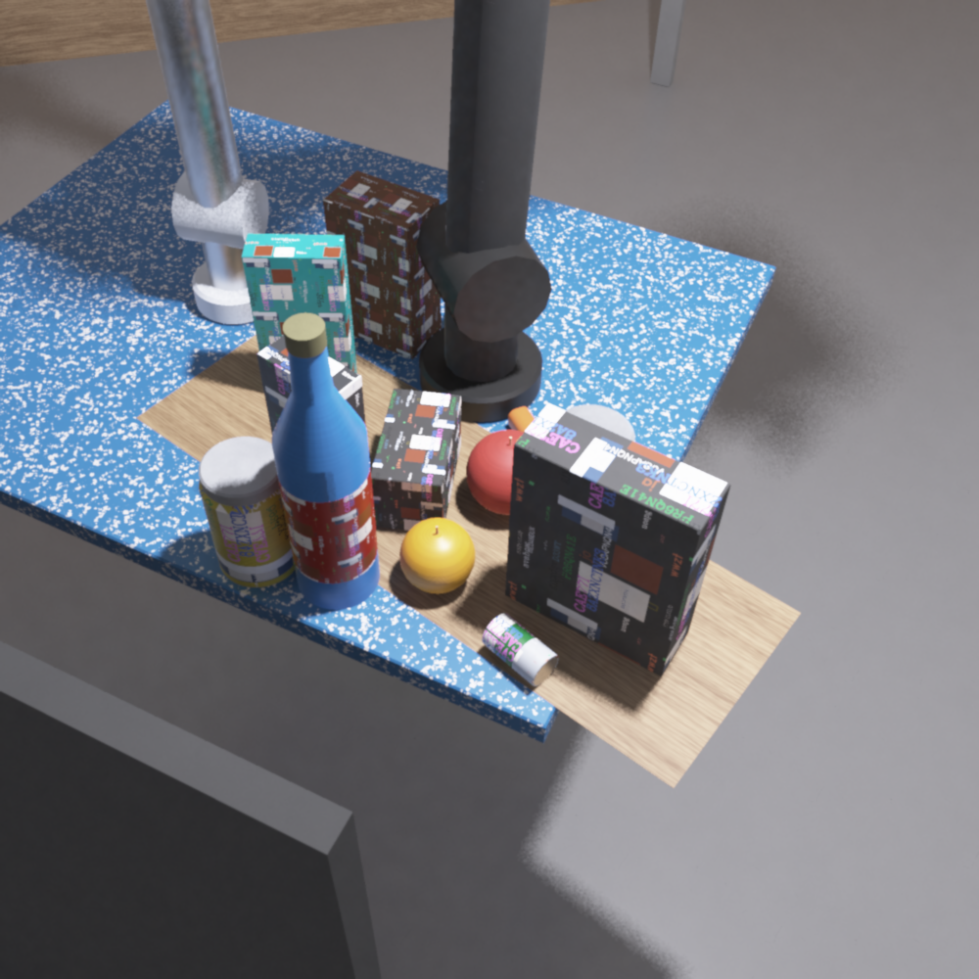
Between the jar near 246,512 and the box near 385,261, which is at greater depth? Answer in a sentence.
Answer: In terms of distance to the camera, between the jar near 246,512 and the box near 385,261 the larger belongs to the box.
How far apart are the jar near 246,512 and the box near 385,261 in real space, point to point? Roughly is fine. Answer in a sentence.
Answer: In the real scene, the jar near 246,512 and the box near 385,261 are separated by 0.3 m, point to point.
Roughly how far is point 232,272 from point 669,31 in the actual scene? Roughly is fine. Tell me briefly.
Answer: The estimated distance from point 669,31 to point 232,272 is 2.2 m.
need distance point 592,743 to point 776,470
Roughly is fine. Tell me briefly.
Answer: The straight-line distance between point 592,743 and point 776,470 is 0.7 m.
